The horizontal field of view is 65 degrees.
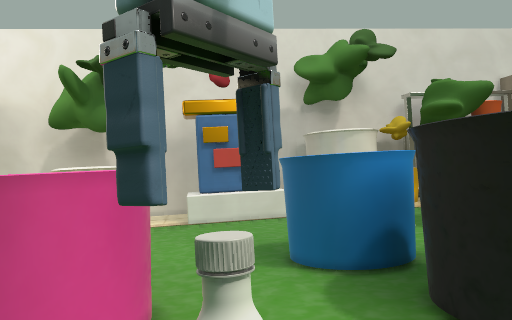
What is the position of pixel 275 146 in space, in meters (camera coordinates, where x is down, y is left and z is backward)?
(-0.009, -0.014, -0.282)

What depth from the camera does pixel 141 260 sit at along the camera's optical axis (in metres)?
0.81

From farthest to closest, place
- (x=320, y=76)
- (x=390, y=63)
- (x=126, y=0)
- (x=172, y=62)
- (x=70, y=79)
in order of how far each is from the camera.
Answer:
1. (x=390, y=63)
2. (x=320, y=76)
3. (x=70, y=79)
4. (x=172, y=62)
5. (x=126, y=0)

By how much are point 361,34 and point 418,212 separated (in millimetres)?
1327

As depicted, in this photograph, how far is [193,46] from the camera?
0.24m

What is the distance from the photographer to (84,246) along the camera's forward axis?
679mm

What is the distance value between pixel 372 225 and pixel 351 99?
2335mm

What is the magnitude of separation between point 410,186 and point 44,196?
3.385ft

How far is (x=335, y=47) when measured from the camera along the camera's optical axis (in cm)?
297.3

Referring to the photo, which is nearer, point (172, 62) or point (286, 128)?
point (172, 62)

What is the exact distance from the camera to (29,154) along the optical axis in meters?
2.97

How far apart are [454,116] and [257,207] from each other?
160.4cm

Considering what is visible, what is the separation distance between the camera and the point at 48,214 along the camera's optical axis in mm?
640

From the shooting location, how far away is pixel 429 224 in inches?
34.06

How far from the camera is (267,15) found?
26.5 cm

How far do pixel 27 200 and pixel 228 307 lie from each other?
51.8cm

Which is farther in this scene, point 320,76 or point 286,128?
point 286,128

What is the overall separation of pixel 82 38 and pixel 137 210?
2694 millimetres

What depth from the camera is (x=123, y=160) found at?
20.4cm

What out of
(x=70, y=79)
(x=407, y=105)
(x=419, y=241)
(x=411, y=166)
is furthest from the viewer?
(x=407, y=105)

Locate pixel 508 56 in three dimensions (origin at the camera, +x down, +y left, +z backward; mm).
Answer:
(-926, -2259, -3607)

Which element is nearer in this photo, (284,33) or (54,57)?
(54,57)

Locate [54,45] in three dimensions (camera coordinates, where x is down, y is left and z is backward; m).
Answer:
(-0.857, 1.508, -3.017)
